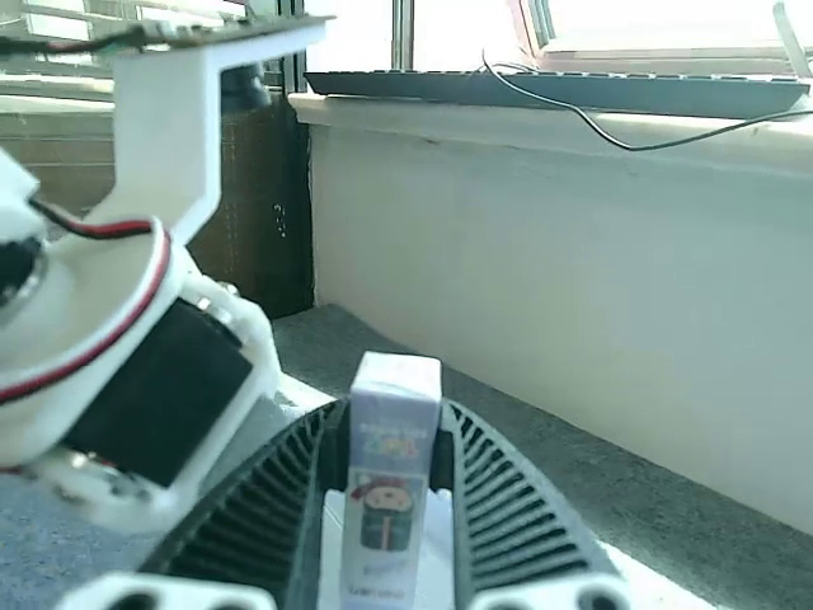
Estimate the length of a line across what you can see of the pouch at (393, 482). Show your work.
True size ≈ 1.7 cm
Endpoints: (347, 480), (429, 484)
Size in the image = √((429 - 347)² + (484 - 480)²) = 82 px
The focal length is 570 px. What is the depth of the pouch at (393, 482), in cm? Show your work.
Depth = focal length × true size / size in the image = 570 × 1.7 / 82 = 11.8 cm
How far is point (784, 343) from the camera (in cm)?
38.6
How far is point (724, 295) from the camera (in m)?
0.407
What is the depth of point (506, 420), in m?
0.520
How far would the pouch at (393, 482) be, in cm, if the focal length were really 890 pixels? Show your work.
Depth = focal length × true size / size in the image = 890 × 1.7 / 82 = 18.5 cm
